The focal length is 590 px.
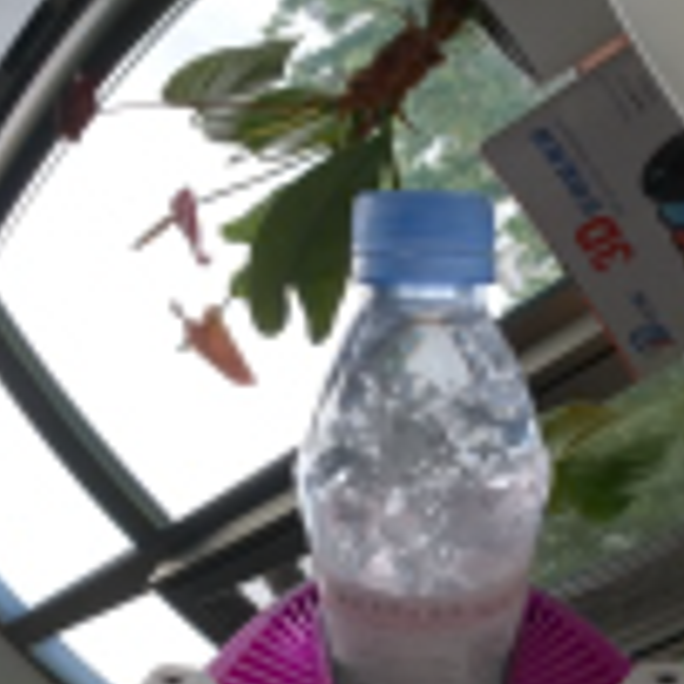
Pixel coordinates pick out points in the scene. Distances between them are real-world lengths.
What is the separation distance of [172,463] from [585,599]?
0.764 meters

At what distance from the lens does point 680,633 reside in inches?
29.95

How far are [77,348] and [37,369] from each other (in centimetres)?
13.9

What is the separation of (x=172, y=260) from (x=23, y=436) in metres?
0.635

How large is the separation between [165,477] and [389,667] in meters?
1.039

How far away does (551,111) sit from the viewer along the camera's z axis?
340 mm

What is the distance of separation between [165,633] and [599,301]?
129.6 cm

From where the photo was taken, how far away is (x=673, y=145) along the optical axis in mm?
325

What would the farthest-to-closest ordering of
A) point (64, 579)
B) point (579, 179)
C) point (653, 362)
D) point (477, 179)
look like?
1. point (64, 579)
2. point (477, 179)
3. point (653, 362)
4. point (579, 179)

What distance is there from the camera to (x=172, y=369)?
0.961m

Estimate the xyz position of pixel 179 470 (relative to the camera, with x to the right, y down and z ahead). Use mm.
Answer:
(-303, 233, 1048)

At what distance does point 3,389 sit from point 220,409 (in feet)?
1.687

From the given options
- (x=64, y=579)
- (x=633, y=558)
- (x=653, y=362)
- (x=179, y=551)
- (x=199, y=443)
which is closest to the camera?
(x=653, y=362)

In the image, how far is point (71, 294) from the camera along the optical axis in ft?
3.167

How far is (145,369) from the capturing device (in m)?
0.978

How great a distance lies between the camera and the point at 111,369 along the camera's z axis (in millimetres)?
1000

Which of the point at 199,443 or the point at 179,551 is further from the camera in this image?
the point at 179,551

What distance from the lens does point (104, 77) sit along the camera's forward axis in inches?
30.35

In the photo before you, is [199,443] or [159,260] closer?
[159,260]

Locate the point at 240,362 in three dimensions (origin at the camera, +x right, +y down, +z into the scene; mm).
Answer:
(-87, 17, 500)

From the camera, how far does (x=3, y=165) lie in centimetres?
83.7

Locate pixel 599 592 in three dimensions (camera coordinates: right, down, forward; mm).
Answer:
(414, 416, 849)

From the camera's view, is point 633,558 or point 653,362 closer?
point 653,362
